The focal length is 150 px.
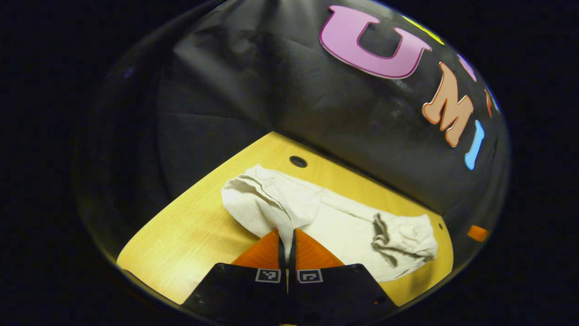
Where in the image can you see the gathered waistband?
[405,240]

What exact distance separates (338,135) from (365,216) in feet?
0.896

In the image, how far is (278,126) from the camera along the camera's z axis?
45.0 cm

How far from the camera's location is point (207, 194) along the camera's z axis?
0.208m

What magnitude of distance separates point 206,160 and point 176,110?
0.225 meters

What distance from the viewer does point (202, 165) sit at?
462 mm

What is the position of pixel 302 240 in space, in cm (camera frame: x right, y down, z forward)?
(1.2, 8.1, 11.9)

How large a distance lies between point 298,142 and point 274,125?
0.102m

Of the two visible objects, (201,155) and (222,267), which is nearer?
(222,267)

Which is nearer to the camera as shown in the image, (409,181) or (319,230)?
(319,230)

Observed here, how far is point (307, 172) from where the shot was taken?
36.9cm

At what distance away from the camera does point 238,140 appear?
0.447 metres

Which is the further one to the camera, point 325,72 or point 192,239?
point 325,72

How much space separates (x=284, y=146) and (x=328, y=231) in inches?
11.83

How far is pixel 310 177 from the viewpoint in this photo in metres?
0.354

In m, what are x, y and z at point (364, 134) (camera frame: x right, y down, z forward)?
(0.224, -0.097, 0.391)

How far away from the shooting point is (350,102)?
34.7 centimetres

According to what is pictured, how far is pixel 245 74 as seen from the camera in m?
0.330

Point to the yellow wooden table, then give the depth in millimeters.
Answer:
(188, 237), 135 millimeters
